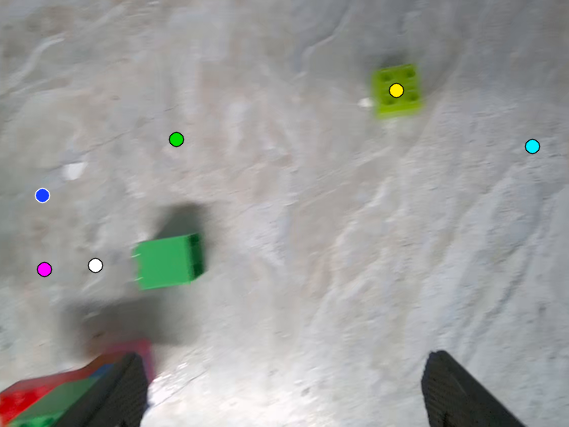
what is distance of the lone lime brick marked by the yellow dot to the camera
245 mm
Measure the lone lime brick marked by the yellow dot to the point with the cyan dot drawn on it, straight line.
111 mm
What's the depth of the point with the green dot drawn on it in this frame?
273 mm
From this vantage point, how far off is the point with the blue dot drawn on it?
282 mm
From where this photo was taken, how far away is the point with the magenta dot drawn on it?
284 mm
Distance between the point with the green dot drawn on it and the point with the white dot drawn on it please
117 mm
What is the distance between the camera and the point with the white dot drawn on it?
281 mm
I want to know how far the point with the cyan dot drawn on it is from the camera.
258 mm
